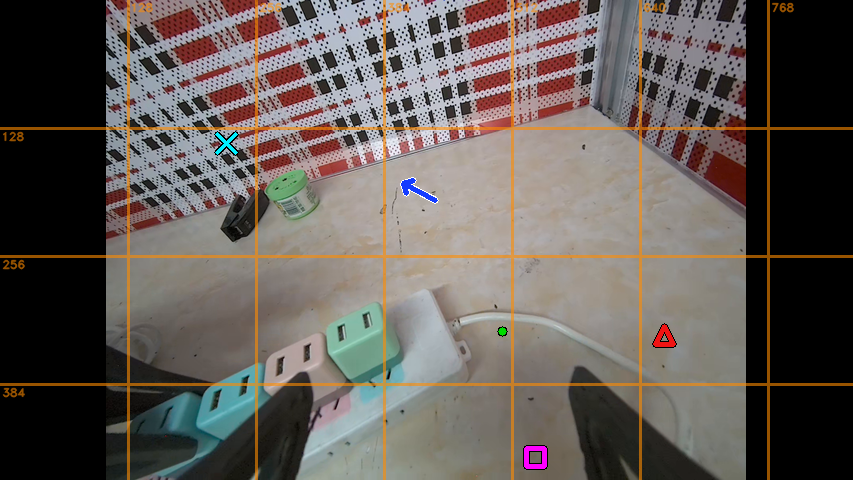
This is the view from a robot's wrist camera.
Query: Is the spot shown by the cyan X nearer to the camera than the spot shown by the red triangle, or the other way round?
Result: The nearer one is the spot shown by the red triangle.
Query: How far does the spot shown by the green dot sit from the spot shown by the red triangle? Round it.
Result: I'd say 12 centimetres.
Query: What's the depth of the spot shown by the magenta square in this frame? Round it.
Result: Close to 17 centimetres.
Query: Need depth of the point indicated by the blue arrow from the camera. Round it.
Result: 45 centimetres, roughly.
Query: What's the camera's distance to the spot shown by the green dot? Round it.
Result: Approximately 23 centimetres.
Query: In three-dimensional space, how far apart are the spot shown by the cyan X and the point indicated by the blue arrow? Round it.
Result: Around 40 centimetres.
